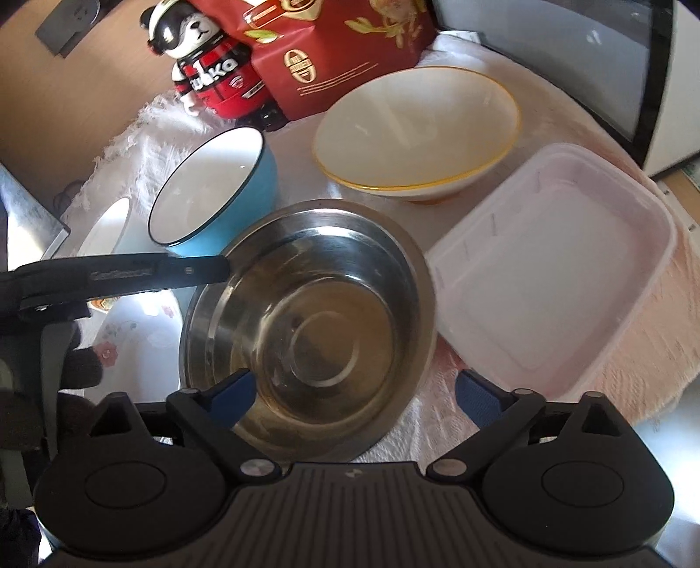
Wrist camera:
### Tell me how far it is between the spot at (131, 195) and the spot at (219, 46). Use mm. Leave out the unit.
268

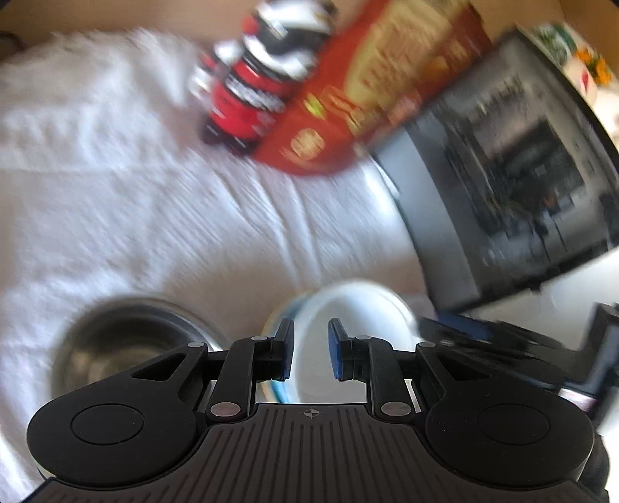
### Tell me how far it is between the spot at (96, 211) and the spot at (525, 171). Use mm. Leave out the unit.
577

